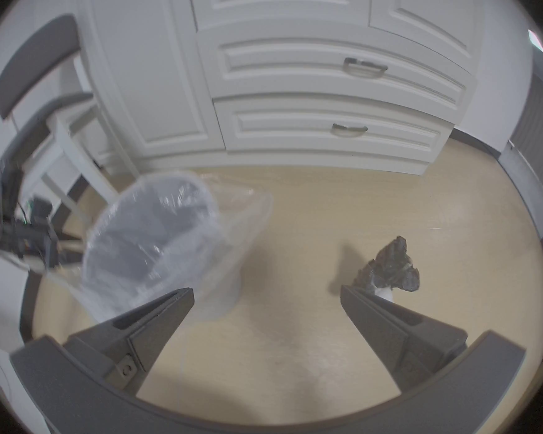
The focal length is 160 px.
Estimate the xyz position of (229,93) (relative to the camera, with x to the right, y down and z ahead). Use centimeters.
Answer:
(-11.0, -32.6, 35.0)

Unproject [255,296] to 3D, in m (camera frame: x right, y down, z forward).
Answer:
(-0.035, 0.182, 0.346)

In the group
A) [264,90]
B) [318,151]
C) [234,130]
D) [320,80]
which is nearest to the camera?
[320,80]

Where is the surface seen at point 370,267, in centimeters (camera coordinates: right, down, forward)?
(17.8, 9.2, 26.0)

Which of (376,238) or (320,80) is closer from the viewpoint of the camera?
(320,80)

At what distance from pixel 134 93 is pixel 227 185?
455mm

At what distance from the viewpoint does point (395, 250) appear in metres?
0.22

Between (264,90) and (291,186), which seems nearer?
(264,90)

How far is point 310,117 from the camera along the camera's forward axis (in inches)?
15.95

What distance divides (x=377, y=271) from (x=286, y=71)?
46.6 cm

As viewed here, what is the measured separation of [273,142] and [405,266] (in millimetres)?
470

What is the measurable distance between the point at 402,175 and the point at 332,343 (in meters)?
0.63

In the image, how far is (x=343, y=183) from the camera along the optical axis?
514mm

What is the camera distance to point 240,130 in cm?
45.6

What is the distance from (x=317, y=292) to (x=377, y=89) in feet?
1.71

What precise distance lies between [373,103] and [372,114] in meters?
0.03

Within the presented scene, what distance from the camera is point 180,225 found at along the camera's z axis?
0.23m

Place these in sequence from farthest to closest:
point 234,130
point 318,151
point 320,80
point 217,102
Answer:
point 318,151 → point 234,130 → point 217,102 → point 320,80

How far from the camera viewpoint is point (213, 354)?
274mm

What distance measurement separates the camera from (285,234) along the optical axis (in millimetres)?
429

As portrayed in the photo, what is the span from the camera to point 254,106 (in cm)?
38.9

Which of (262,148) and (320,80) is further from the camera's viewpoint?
(262,148)

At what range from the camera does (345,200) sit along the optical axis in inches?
18.82
